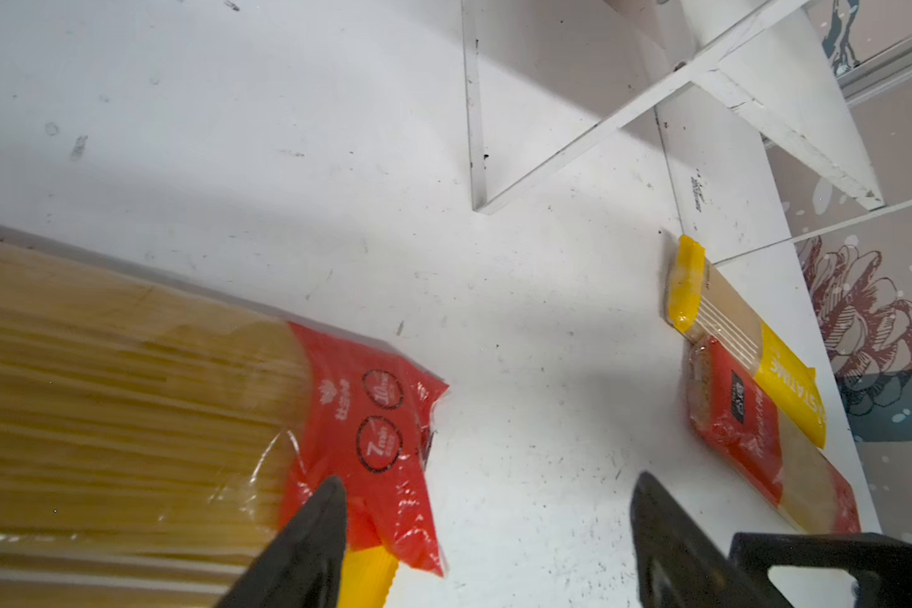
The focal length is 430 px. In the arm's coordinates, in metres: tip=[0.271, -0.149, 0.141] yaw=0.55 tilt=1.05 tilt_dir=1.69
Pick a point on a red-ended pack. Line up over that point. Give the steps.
Red-ended pack: pixel (108, 412)
Where the gripper would land: (307, 481)
Offset right in the image ≈ -0.074 m
Offset up in the image ≈ 0.021 m
Image right, in the arm's axes = (cos(yaw), sin(yaw)) = (cos(0.55), sin(0.55)) = (0.853, 0.523)
Image up, in the arm's axes = (-sin(yaw), cos(yaw)) = (-0.523, 0.853)
Move = offset right × image right + offset up × image up = -0.074 × (0.853, 0.523) + 0.021 × (-0.523, 0.853) = (-0.074, -0.021) m
New position = tip + move = (0.271, -0.149) + (-0.074, -0.021) = (0.197, -0.170) m
Distance to move = √((-0.074)² + (-0.021)²) = 0.077 m
Lined up before the move (within 0.02 m)? 0.077 ≥ 0.02, so no
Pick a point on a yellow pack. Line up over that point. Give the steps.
Yellow pack: pixel (705, 307)
Where the gripper would land: (307, 481)
Offset right in the image ≈ 0.330 m
Offset up in the image ≈ 0.129 m
Image right, in the arm's axes = (cos(yaw), sin(yaw)) = (cos(0.55), sin(0.55)) = (0.853, 0.523)
Image up, in the arm's axes = (-sin(yaw), cos(yaw)) = (-0.523, 0.853)
Move = offset right × image right + offset up × image up = 0.330 × (0.853, 0.523) + 0.129 × (-0.523, 0.853) = (0.214, 0.283) m
New position = tip + move = (0.271, -0.149) + (0.214, 0.283) = (0.485, 0.134) m
Distance to move = √(0.214² + 0.283²) = 0.355 m
Lined up before the move (within 0.02 m)? 0.355 ≥ 0.02, so no
